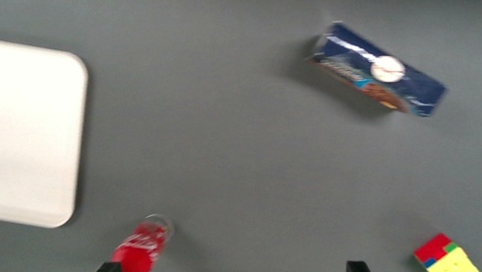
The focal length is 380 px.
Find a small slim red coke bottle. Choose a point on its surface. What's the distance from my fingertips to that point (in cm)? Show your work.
Where the fingertips would meet: pixel (230, 268), depth ≈ 15.5 cm
Small slim red coke bottle: pixel (137, 255), depth ≈ 47.2 cm
Forward = object depth - fingertip depth = 47.2 - 15.5 = 31.7 cm
Right of the fingertips ≈ -13.7 cm
Down from the fingertips ≈ 9.3 cm
Distance = sqrt(forward^2 + right^2 + down^2) = sqrt(31.7^2 + (-13.7)^2 + 9.3^2) = 35.8 cm
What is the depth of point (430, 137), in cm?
57.2
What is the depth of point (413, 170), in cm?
57.9
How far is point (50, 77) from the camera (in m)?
0.564
